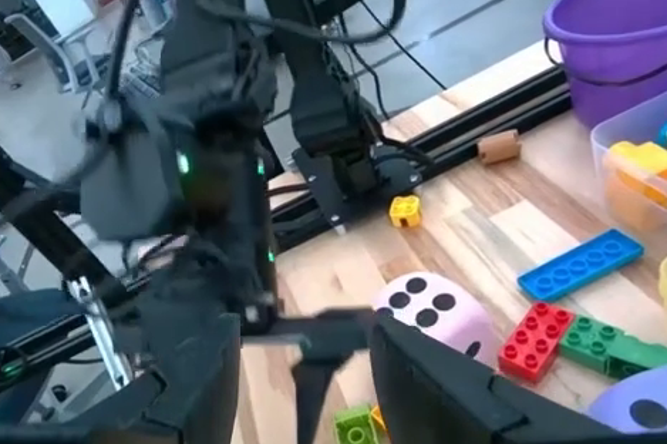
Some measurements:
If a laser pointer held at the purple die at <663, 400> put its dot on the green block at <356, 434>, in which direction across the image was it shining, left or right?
left
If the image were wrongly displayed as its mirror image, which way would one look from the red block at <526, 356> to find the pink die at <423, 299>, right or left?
right
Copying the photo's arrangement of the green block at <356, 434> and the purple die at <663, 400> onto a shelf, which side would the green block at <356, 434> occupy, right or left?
left
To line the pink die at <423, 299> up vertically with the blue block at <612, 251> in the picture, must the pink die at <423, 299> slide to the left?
no
